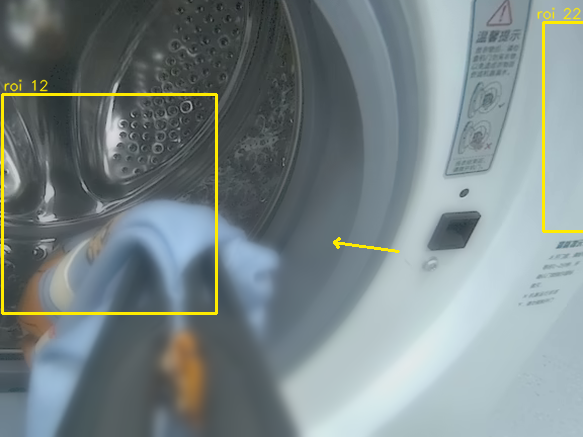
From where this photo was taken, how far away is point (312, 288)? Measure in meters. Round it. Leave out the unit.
0.26

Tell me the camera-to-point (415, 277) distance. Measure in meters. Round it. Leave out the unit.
0.27

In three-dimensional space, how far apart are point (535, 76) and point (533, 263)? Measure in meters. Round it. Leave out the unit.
0.10

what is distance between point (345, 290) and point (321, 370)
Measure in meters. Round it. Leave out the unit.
0.07

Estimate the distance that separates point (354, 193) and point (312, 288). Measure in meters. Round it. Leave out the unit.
0.06

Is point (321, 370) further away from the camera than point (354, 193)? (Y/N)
Y.

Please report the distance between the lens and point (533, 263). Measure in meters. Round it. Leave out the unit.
0.27

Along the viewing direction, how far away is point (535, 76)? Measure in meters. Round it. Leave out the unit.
0.21

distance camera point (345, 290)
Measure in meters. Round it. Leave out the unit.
0.25

